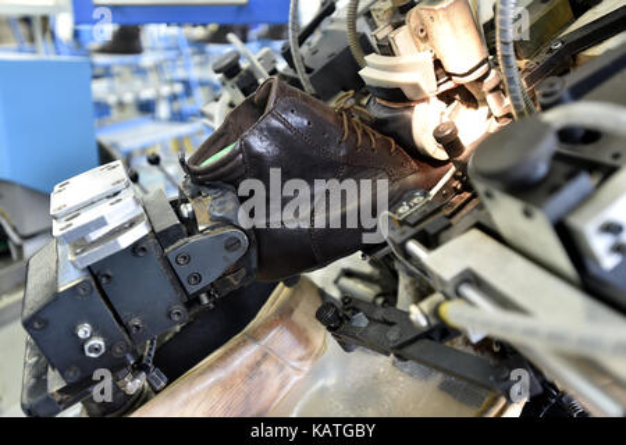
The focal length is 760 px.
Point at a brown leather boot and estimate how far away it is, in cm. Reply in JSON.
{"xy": [308, 160], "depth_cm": 78.7}
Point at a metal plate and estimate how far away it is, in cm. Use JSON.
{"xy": [98, 219], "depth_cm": 69.0}
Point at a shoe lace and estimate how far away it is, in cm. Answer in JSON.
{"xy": [356, 121], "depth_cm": 83.6}
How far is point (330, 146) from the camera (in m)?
0.792
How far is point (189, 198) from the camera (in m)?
0.787
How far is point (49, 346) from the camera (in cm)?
70.3
